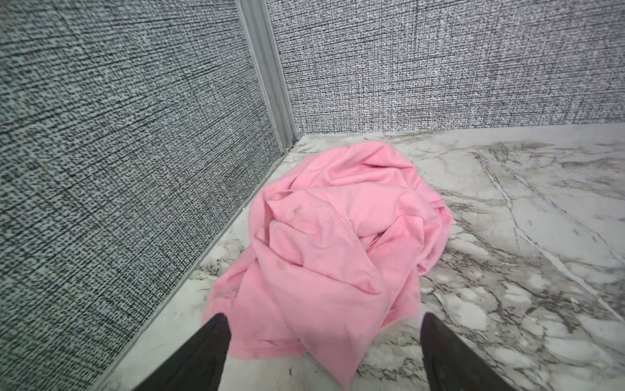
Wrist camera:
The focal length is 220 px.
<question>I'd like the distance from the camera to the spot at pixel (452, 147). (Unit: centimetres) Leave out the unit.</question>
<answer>36.0</answer>
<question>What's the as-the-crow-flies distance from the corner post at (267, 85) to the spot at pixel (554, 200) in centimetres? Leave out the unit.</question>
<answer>50.5</answer>
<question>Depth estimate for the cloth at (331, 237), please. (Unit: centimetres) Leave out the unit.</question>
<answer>18.3</answer>
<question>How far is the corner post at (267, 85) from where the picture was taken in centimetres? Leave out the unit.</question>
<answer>48.0</answer>
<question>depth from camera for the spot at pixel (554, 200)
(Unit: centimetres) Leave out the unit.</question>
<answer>24.7</answer>
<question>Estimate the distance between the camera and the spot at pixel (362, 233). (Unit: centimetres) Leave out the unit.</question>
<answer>21.6</answer>
